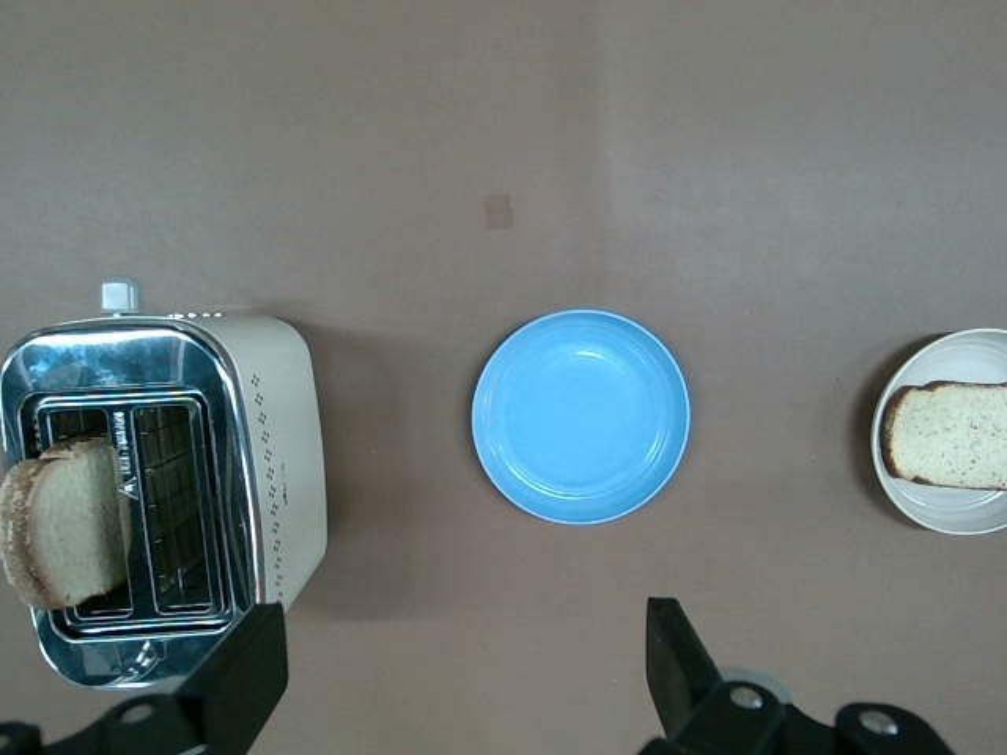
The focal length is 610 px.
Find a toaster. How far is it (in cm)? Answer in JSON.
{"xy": [200, 397], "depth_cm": 38.4}
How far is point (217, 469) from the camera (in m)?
0.39
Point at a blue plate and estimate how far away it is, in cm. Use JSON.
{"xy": [582, 397], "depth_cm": 56.7}
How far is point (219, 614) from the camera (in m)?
0.41
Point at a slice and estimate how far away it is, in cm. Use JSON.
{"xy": [941, 428], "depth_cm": 57.1}
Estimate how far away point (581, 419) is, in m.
0.57
